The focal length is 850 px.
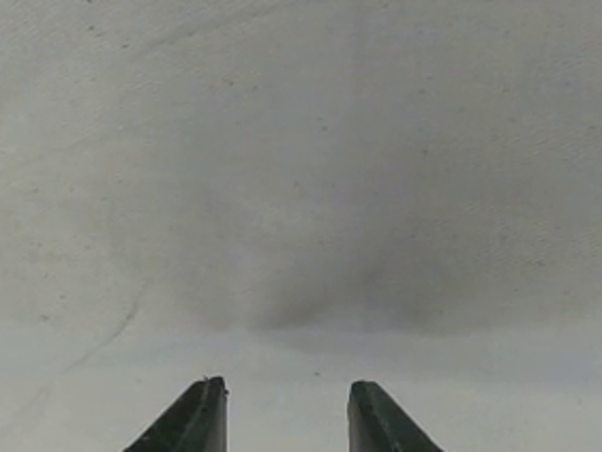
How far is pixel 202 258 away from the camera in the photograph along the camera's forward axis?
0.167 metres

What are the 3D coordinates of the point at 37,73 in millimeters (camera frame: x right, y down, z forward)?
(-44, -25, 142)

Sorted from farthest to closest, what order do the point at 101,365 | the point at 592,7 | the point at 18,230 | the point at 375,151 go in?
the point at 101,365 > the point at 18,230 > the point at 375,151 > the point at 592,7

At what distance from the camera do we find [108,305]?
18.1 centimetres

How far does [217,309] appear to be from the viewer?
6.98 inches

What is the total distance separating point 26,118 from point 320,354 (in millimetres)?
78

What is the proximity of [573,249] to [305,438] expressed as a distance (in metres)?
0.086

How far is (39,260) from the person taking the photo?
173mm

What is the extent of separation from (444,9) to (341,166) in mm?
33

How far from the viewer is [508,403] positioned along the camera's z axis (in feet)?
0.612

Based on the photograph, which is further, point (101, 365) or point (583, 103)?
point (101, 365)

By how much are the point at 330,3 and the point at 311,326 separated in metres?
0.073

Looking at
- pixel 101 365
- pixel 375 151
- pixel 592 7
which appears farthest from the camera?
pixel 101 365

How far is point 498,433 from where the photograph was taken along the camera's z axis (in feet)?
0.639

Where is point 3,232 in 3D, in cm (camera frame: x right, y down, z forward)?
(-6.0, 0.1, 16.9)

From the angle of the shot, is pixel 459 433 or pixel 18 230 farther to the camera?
pixel 459 433

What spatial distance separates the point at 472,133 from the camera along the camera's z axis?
0.140 meters

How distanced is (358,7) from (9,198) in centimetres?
7.8

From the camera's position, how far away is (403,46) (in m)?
0.131

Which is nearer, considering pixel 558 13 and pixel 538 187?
pixel 558 13

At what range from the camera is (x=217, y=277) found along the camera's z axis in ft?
0.559

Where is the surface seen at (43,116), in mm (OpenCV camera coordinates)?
(-45, -19, 148)
